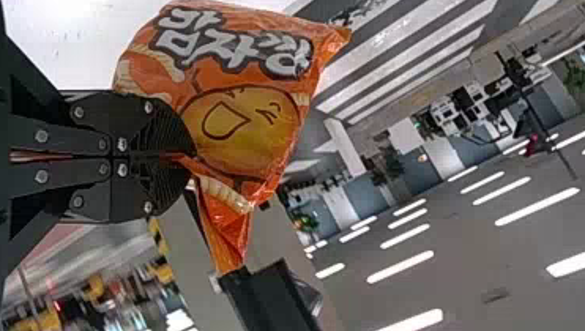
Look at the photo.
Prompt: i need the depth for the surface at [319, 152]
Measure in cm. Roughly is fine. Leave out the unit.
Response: 740

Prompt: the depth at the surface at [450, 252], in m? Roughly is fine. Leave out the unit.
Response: 5.51

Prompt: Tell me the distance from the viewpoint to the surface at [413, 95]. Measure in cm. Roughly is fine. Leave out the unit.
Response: 653

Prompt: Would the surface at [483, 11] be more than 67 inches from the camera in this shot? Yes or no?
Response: yes

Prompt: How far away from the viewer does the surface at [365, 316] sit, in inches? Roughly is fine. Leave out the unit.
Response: 188

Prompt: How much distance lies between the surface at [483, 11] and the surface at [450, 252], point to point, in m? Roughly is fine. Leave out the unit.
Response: 3.63

